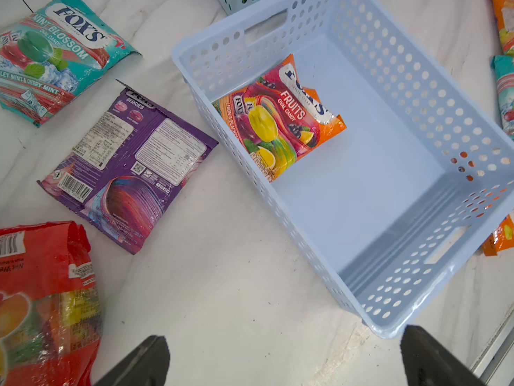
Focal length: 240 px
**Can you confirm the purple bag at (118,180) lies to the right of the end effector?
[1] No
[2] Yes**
[1]

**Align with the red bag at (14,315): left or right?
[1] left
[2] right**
[1]

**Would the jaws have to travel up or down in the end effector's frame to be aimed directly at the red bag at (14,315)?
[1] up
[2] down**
[2]

